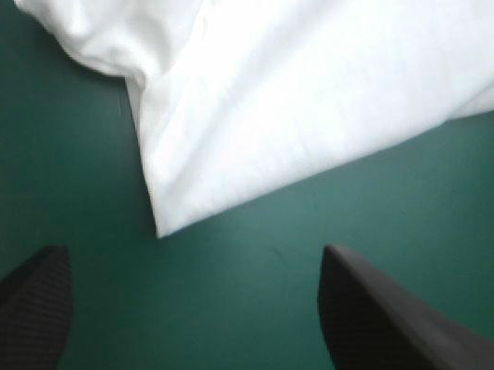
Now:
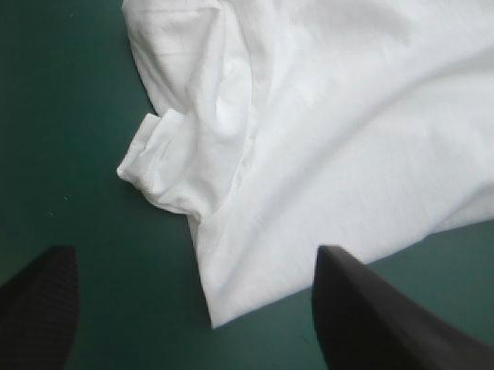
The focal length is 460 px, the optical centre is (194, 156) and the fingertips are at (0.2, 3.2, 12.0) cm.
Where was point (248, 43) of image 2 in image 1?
out of view
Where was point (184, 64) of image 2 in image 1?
out of view
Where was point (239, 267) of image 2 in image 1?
[197, 155]
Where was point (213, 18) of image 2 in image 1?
out of view
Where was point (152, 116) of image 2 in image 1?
out of view
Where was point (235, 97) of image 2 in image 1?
out of view
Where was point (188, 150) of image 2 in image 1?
out of view
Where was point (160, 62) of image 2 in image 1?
out of view
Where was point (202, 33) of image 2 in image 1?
out of view
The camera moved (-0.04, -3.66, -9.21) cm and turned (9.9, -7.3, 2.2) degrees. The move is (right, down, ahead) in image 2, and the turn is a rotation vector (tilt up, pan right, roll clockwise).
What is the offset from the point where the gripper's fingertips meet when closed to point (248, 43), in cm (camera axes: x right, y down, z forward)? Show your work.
Same point in image 1: out of view, so can't triangulate
Depth by eye ≈ 31.4 cm
Right of the camera = (x − centre x) × depth ÷ focal length = (248 − 194) × 31.4 ÷ 460 = 3.7 cm
Down from the camera = (y − centre y) × depth ÷ focal length = (43 − 156) × 31.4 ÷ 460 = -7.7 cm
From the fingertips = (right, down, depth) − fingertips = (3.7, -7.7, 31.4) − (0.2, 3.2, 12.0) = (3.5, -10.9, 19.4) cm
Between the fingers? no
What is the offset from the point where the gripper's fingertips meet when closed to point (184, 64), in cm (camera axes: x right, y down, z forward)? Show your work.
Same point in image 1: out of view, so can't triangulate
Depth by eye ≈ 30.0 cm
Right of the camera = (x − centre x) × depth ÷ focal length = (184 − 194) × 30.0 ÷ 460 = -0.7 cm
Down from the camera = (y − centre y) × depth ÷ focal length = (64 − 156) × 30.0 ÷ 460 = -6.0 cm
From the fingertips = (right, down, depth) − fingertips = (-0.7, -6.0, 30.0) − (0.2, 3.2, 12.0) = (-0.9, -9.2, 18.0) cm
Between the fingers? no
